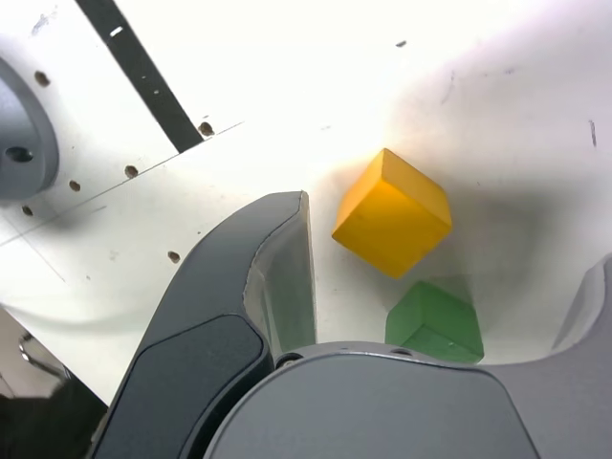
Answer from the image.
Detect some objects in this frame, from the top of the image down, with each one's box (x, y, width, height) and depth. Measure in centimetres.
1. yellow cube: [332, 149, 119, 129]; 16.7 cm
2. green cube: [385, 282, 99, 81]; 20.4 cm

